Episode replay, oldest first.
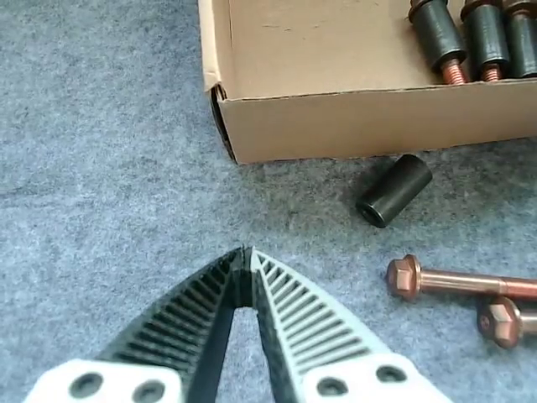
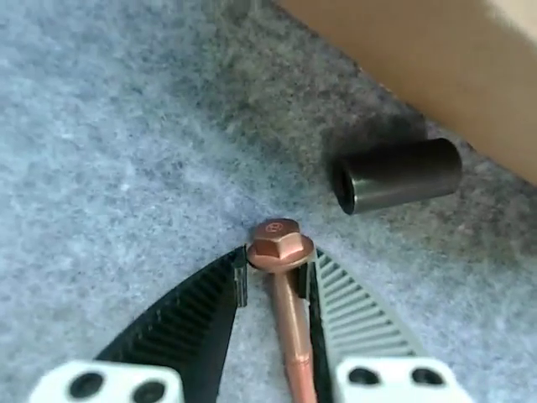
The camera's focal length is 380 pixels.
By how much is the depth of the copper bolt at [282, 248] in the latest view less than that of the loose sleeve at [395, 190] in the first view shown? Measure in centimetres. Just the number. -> 6
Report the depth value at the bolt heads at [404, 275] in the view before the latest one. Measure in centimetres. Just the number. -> 16
